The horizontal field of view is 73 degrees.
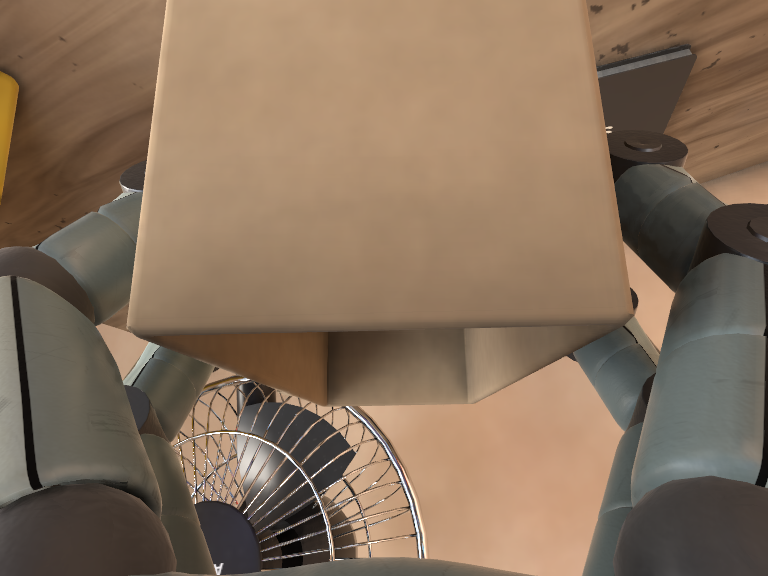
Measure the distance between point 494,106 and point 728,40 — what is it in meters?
0.383

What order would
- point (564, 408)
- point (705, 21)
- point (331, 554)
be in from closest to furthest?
point (331, 554)
point (705, 21)
point (564, 408)

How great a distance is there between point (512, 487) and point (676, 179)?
0.462 m

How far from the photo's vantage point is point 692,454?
48 millimetres

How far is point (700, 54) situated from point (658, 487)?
405 mm

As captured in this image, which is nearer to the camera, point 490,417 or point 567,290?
point 567,290

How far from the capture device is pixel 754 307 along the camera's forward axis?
0.200 ft

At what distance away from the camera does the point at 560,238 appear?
2.48 inches

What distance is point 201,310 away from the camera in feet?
0.205

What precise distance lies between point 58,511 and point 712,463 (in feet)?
0.188

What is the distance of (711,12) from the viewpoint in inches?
12.89

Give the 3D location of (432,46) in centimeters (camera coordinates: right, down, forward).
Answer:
(0.7, -3.3, 7.2)

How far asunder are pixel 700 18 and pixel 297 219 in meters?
0.376

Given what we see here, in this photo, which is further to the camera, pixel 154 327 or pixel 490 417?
pixel 490 417

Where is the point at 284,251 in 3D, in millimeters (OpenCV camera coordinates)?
(-12, -4, 64)

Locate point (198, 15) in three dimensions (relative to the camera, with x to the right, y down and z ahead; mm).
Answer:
(-27, -39, 75)

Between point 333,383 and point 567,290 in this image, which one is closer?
point 567,290

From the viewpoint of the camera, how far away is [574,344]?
3.01 inches

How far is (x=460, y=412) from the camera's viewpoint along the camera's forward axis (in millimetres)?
540

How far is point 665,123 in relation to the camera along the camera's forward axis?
40.0 cm

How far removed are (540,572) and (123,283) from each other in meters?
0.486

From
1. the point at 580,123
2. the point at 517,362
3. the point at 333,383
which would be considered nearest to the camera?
the point at 580,123

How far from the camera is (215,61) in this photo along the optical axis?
0.072 meters
